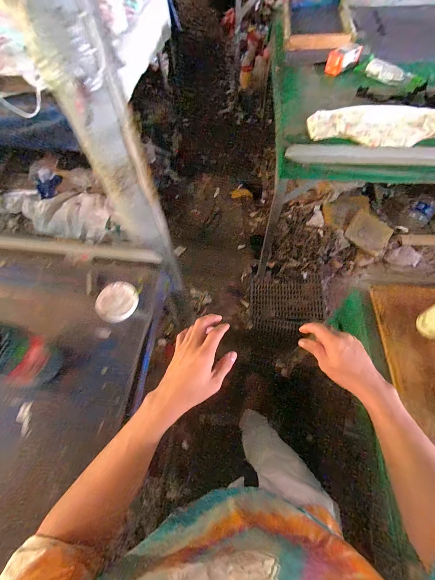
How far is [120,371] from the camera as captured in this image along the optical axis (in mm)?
584

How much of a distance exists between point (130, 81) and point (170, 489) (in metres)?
1.992

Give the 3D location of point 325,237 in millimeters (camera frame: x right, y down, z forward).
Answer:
(663, -321, 1588)

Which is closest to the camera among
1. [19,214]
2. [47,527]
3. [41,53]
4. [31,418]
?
[47,527]

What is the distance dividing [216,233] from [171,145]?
89.4cm

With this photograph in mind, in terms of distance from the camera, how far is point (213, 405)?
1328 mm

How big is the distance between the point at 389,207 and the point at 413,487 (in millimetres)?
1930

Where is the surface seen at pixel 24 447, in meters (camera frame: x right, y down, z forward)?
(-0.386, 0.315, 0.518)

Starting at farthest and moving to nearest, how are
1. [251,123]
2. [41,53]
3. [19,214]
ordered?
[251,123] > [19,214] > [41,53]

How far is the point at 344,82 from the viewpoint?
3.540 ft

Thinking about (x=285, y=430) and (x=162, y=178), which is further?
(x=162, y=178)

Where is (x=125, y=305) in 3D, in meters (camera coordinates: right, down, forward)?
(-0.223, 0.038, 0.628)

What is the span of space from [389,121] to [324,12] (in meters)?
1.026

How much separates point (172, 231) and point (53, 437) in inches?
62.33

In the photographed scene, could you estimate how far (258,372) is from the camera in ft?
4.685

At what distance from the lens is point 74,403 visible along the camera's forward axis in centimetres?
55.6

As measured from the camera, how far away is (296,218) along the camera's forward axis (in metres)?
1.795

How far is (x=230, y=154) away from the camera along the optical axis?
2.259 metres

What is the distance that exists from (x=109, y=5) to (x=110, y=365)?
5.454 feet

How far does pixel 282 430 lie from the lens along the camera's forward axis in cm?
125.3

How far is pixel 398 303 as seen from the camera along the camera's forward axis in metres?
0.633

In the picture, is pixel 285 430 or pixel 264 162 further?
pixel 264 162

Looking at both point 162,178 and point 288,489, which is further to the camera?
point 162,178
